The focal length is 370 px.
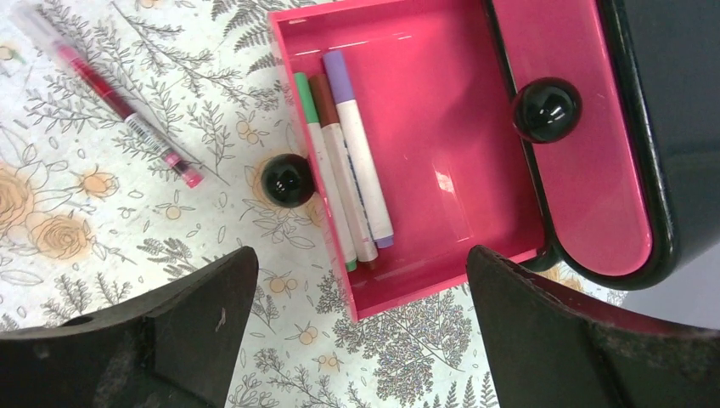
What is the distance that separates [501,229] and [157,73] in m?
0.26

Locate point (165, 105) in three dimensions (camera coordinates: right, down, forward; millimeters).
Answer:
(-136, -70, 249)

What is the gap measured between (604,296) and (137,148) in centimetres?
47.2

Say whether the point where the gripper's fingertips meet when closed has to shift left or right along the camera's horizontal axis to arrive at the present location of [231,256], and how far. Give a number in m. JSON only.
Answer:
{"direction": "left", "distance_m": 0.045}

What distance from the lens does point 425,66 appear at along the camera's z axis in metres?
0.24

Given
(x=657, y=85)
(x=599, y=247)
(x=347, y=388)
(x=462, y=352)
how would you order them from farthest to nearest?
1. (x=462, y=352)
2. (x=347, y=388)
3. (x=599, y=247)
4. (x=657, y=85)

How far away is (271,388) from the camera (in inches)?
10.78

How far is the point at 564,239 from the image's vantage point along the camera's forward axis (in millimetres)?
203

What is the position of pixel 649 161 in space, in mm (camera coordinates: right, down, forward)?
(120, -20, 152)

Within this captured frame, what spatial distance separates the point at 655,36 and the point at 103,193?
0.31 meters

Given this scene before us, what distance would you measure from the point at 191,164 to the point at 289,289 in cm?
11.4

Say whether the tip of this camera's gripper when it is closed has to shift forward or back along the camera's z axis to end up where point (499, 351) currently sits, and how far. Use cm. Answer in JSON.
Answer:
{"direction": "back", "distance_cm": 3.6}

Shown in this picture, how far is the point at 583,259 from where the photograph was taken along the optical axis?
0.20 m

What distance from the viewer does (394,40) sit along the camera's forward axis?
233 millimetres

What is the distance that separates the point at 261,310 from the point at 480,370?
21.2 centimetres

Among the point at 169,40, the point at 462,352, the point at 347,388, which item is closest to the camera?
the point at 169,40

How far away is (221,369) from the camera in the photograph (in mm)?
111

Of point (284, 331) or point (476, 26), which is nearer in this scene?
point (476, 26)

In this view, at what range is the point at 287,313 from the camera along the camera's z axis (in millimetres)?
278

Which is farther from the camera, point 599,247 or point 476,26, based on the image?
point 476,26

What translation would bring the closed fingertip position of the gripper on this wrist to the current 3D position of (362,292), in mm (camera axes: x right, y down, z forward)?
(0, 33, 72)

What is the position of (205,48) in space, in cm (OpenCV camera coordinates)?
(-11.3, -11.3, 25.9)

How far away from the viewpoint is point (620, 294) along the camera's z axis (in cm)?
41.5

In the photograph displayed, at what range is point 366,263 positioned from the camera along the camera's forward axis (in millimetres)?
232

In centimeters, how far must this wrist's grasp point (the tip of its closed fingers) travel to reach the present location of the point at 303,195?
6.8

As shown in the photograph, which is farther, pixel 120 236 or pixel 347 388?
pixel 347 388

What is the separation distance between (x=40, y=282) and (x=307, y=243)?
168mm
